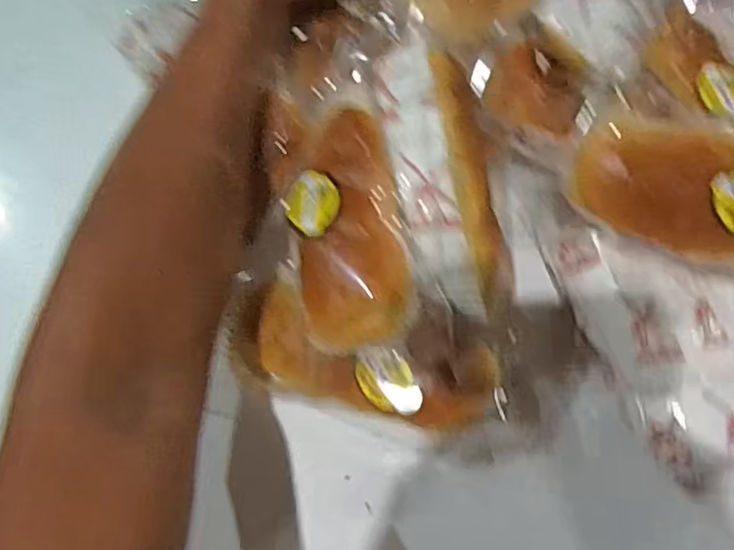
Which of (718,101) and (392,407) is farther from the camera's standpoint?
(718,101)

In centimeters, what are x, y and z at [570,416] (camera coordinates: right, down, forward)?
(11.2, 7.8, 36.1)

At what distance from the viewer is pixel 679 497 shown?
0.350m

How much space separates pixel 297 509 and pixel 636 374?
193 millimetres

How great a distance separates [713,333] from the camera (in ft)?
1.130

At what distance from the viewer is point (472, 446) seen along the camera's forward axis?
34.5 centimetres

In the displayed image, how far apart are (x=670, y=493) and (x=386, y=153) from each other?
0.237 m

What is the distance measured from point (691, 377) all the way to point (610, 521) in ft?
0.293

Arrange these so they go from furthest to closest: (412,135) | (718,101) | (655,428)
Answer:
(718,101) > (655,428) > (412,135)

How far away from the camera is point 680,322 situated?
0.341m

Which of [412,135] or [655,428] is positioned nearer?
[412,135]

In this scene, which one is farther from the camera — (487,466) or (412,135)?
(487,466)

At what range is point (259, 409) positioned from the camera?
13.43 inches

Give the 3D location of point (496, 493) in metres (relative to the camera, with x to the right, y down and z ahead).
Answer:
(0.068, 0.118, 0.348)

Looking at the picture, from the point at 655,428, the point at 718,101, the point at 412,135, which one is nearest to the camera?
the point at 412,135

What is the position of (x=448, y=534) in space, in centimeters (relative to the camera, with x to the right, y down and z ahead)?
(4.1, 13.9, 34.2)

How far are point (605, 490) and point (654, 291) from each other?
0.111 meters

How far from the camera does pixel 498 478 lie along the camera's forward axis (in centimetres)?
34.9

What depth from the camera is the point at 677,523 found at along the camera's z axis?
34.8 cm

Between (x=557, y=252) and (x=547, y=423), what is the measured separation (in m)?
0.097

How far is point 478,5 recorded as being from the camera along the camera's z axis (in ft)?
1.110

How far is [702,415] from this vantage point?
32.2 cm

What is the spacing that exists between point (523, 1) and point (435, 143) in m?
0.110
